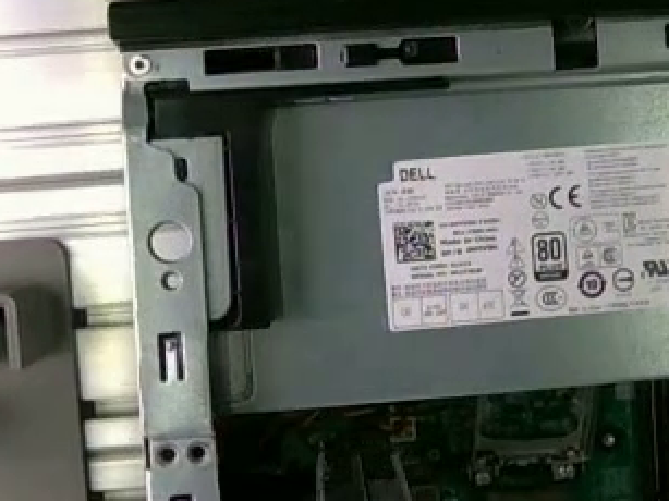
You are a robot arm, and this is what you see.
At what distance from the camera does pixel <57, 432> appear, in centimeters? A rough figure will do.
It's roughly 37 centimeters from the lens.
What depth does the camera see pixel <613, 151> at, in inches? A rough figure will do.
That's 9 inches.
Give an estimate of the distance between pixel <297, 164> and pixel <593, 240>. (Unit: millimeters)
Approximately 78 millimeters.
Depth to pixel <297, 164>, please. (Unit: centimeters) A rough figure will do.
The camera is 21 centimeters from pixel <297, 164>.
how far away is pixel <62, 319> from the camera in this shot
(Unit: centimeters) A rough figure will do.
37 centimeters from the camera.
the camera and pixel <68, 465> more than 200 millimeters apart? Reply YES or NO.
YES
